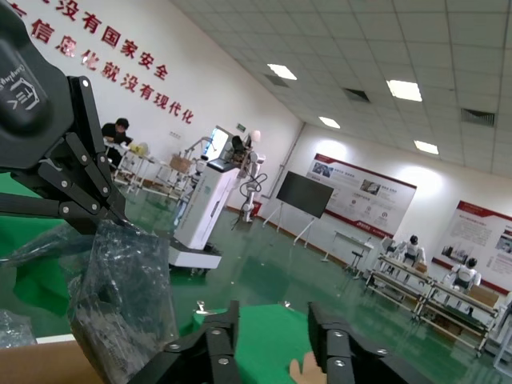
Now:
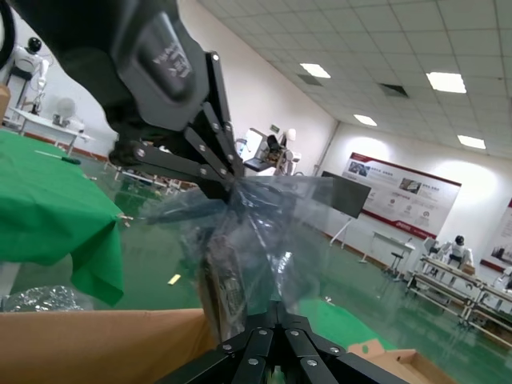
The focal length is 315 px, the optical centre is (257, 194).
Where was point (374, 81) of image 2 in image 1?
[338, 85]
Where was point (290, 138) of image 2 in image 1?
[254, 140]
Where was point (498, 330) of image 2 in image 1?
[445, 324]
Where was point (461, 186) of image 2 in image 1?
[416, 188]
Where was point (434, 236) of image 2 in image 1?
[391, 235]
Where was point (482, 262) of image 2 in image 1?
[433, 259]
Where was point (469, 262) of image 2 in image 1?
[422, 260]
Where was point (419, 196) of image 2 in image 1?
[378, 197]
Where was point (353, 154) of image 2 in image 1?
[317, 155]
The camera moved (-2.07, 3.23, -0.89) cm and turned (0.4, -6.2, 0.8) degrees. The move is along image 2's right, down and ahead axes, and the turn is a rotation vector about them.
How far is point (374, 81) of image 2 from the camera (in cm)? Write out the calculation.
Match in image 1: (338, 85)
Lens distortion: small
With the camera's turn undone = (338, 85) rotated by (-0.4, 6.2, -0.8) degrees = (374, 82)
Parallax in y = 82 - 81 = 1 px, too small to triangulate
Depth by eye ≈ 636.7 cm
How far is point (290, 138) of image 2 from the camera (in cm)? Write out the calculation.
Match in image 1: (254, 140)
Lens distortion: small
With the camera's turn undone = (254, 140) rotated by (-0.4, 6.2, -0.8) degrees = (287, 142)
Parallax in y = 142 - 138 = 4 px, too small to triangulate
Depth by eye ≈ 338.9 cm
